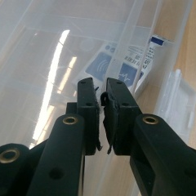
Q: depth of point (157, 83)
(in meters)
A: Looks like 0.273 m.
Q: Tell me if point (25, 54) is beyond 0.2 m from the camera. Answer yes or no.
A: yes
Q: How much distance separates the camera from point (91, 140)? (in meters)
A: About 0.087 m.
